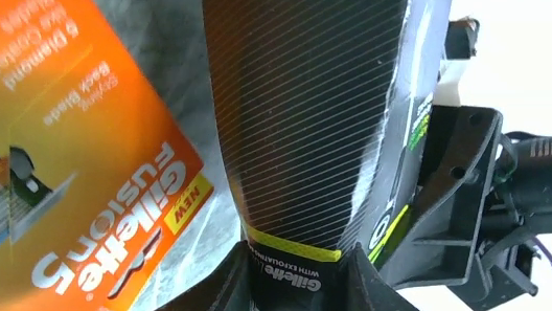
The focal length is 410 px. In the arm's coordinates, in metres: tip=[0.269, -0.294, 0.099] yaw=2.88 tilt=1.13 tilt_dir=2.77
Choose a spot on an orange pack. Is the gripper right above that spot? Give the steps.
Orange pack: at (96, 181)
Where the gripper would land: (165, 192)
Offset right in the picture ≈ -0.019 m
Offset up in the picture ≈ 0.029 m
Picture right, in the arm's axes = (cos(yaw), sin(yaw)) = (cos(2.88), sin(2.88)) = (-0.966, 0.259)
Picture up, in the arm's axes = (-sin(yaw), cos(yaw)) = (-0.259, -0.966)
Move = offset right × picture right + offset up × picture up = -0.019 × (-0.966, 0.259) + 0.029 × (-0.259, -0.966) = (0.011, -0.033) m
Goal = tip + move = (0.269, -0.294) + (0.011, -0.033) = (0.280, -0.327) m
Length of the move = √(0.011² + (-0.033)²) = 0.035 m
Lined up (within 0.02 m)? 0.035 ≥ 0.02, so no
